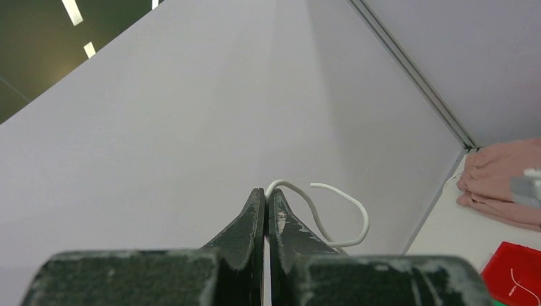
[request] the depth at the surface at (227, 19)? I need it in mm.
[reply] 776mm.
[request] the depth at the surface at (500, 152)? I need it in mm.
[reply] 817mm.
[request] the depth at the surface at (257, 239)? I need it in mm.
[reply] 87mm.
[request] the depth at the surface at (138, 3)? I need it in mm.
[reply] 3040mm.
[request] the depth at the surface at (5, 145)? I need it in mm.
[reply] 586mm.
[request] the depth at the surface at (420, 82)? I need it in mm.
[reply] 968mm.
